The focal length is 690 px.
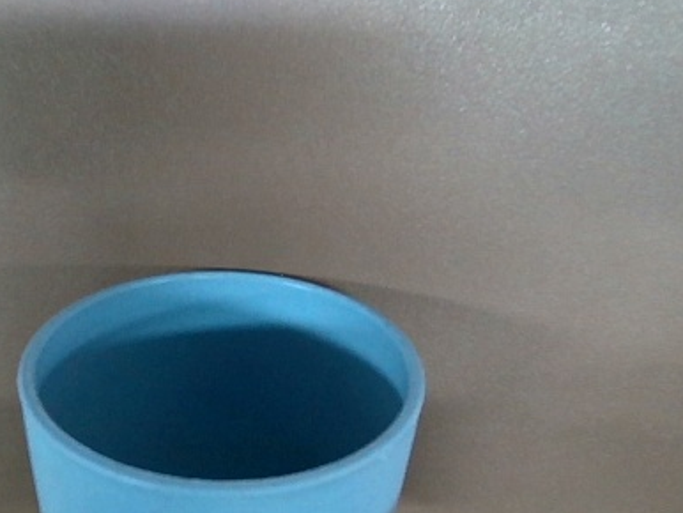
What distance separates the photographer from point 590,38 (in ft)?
0.50

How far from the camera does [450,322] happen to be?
0.561 feet

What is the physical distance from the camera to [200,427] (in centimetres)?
17.0

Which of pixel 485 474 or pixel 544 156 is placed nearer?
pixel 544 156

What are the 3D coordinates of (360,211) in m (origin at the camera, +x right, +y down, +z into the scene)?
(0.004, -0.010, 0.162)

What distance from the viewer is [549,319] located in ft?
0.56

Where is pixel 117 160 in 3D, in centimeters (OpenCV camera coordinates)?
(-5.2, -2.2, 15.6)

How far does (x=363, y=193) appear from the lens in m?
0.16

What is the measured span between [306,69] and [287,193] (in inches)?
1.09

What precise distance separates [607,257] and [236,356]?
9.1 cm

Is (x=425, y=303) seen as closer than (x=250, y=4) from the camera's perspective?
No

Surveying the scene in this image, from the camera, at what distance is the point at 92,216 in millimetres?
160

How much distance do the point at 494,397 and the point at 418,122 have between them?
2.84 inches

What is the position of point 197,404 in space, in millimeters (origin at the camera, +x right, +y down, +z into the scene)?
(-36, 37, 168)

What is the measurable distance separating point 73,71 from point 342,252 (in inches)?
2.90

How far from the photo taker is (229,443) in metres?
0.17

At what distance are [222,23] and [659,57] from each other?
0.303 feet

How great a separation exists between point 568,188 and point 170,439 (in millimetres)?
112

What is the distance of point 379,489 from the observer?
0.12m

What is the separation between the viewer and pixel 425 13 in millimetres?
150
